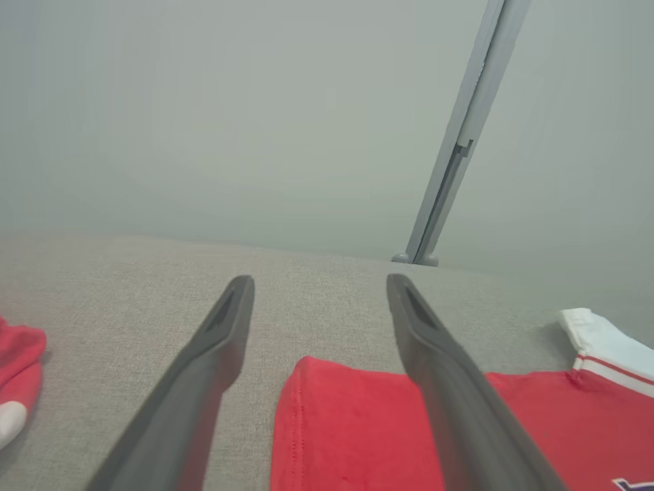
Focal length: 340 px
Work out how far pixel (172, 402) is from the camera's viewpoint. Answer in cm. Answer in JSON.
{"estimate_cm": 6.2}
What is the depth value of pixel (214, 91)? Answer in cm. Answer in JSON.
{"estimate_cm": 55.0}
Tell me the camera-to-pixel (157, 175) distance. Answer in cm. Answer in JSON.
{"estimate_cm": 60.3}
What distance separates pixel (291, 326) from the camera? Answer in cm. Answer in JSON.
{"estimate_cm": 28.5}
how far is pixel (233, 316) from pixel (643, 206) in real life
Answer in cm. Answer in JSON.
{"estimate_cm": 100.7}
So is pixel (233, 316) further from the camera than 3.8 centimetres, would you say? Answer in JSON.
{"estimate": true}
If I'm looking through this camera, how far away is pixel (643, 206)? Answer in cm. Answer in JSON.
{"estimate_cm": 75.0}
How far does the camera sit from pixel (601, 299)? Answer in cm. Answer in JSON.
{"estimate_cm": 46.6}
